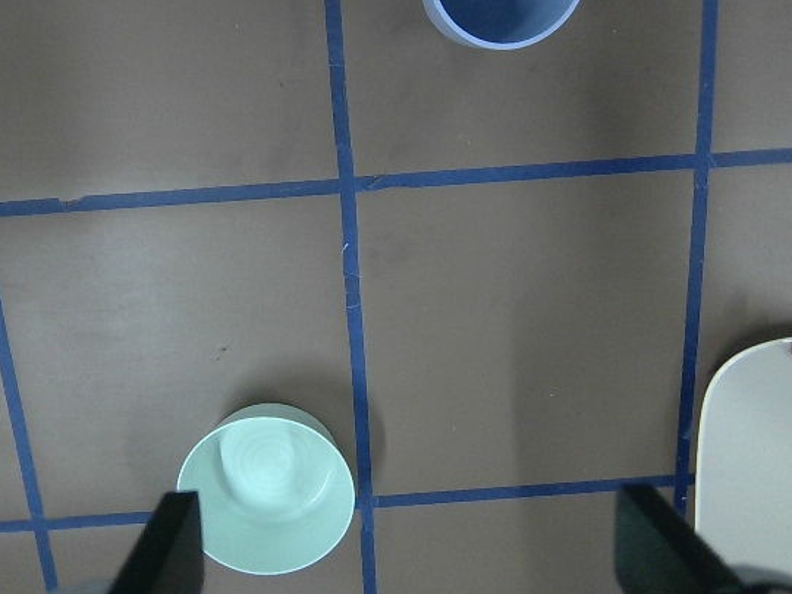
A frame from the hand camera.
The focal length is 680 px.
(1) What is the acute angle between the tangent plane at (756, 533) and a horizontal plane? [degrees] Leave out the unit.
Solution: 0
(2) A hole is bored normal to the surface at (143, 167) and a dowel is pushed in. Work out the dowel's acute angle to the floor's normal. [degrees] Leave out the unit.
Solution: 0
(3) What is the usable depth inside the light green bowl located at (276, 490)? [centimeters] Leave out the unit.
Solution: 4.3
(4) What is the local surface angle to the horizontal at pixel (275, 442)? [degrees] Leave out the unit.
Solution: 2
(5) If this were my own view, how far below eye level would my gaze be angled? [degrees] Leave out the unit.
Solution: 72
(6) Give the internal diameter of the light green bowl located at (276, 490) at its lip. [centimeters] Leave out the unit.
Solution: 11.2
